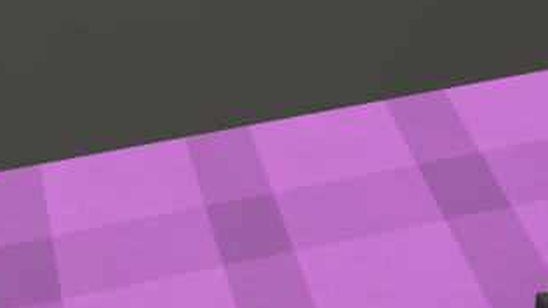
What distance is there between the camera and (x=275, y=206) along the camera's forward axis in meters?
0.181

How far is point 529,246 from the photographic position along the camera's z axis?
0.588ft

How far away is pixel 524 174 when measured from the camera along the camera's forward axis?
19.0 centimetres

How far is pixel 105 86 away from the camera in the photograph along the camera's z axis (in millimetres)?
201

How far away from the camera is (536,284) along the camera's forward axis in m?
0.174

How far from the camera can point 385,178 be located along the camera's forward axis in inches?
7.37

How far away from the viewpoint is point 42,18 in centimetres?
21.4

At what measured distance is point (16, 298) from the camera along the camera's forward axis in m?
0.163
